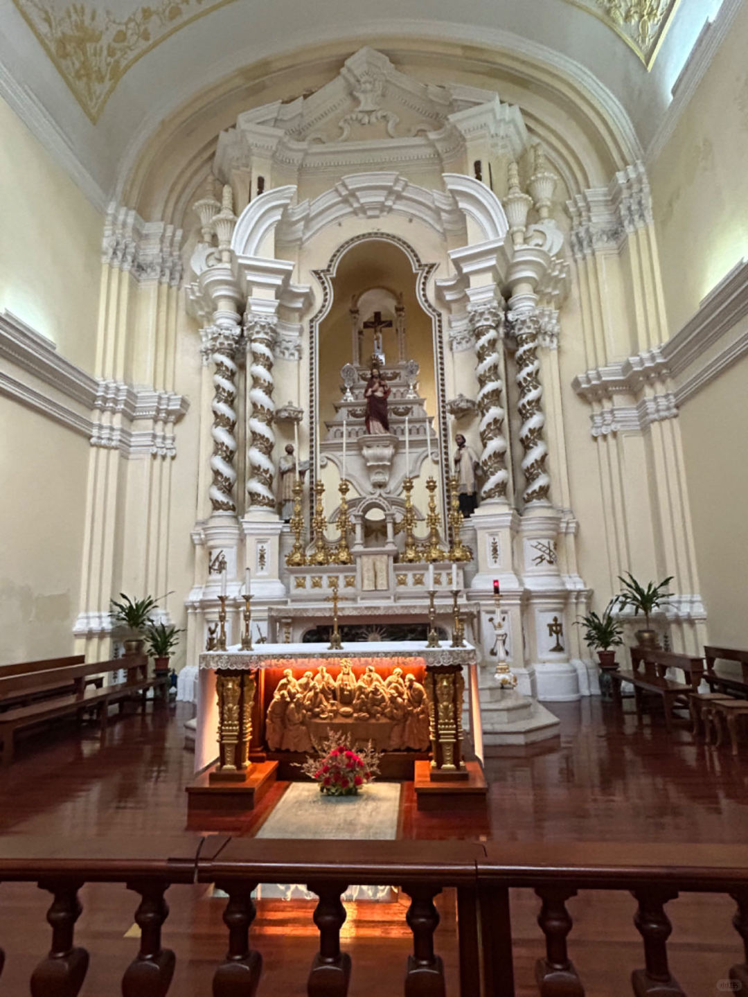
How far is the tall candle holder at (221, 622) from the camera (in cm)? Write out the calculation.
Opposite edges: (224, 594), (220, 650)
Real span ≈ 40.0 cm
Span in the image = sqrt((224 - 220)^2 + (650 - 594)^2) = 56 px
Focal length ≈ 630 px
Distance from the camera = focal length * real span / span in the image = 630 * 40.0 / 56 = 450.0 cm
